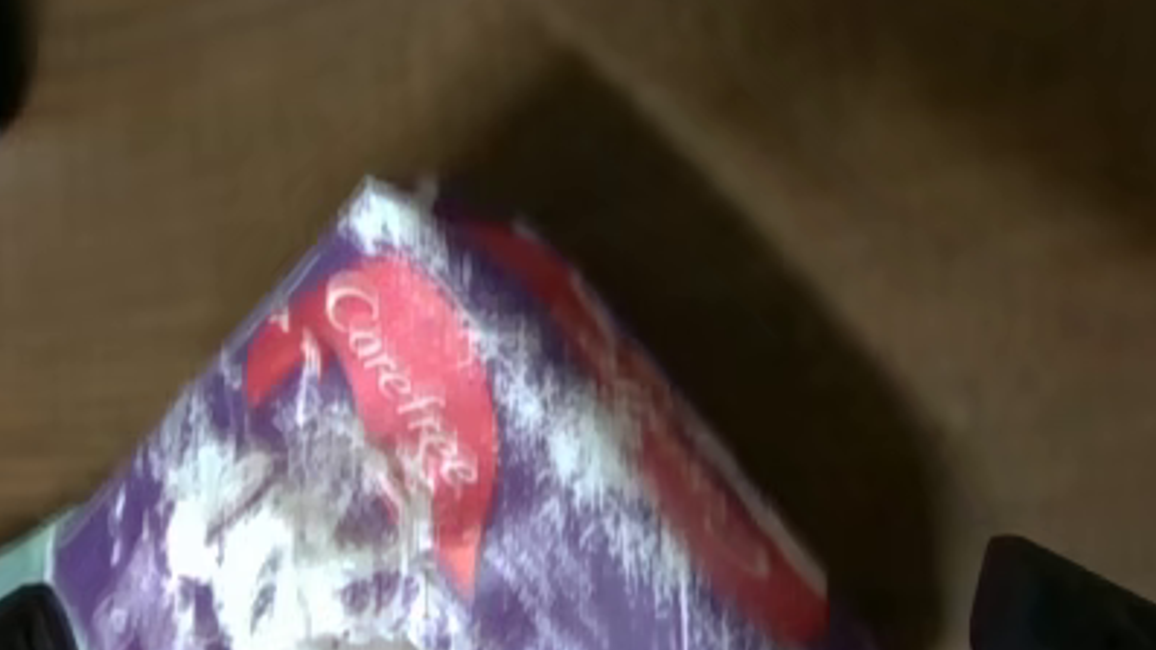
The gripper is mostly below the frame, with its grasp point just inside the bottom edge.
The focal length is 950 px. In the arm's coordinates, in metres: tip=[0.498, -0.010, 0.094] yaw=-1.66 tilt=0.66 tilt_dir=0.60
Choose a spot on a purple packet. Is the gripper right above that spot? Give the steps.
Purple packet: at (441, 590)
Spot straight below the gripper: (634, 562)
Gap right in the image ≈ -0.032 m
Gap up in the image ≈ -0.007 m
Image right, in the arm's axes = (cos(yaw), sin(yaw)) = (cos(-1.66), sin(-1.66)) = (-0.089, -0.996)
Image up, in the arm's axes = (-sin(yaw), cos(yaw)) = (0.996, -0.089)
Move = gap right × image right + gap up × image up = -0.032 × (-0.089, -0.996) + (-0.007) × (0.996, -0.089) = (-0.004, 0.032) m
New position = tip + move = (0.498, -0.010) + (-0.004, 0.032) = (0.494, 0.022) m
Distance to move = √((-0.004)² + 0.032²) = 0.032 m
Lined up (within 0.02 m)? 0.032 ≥ 0.02, so no
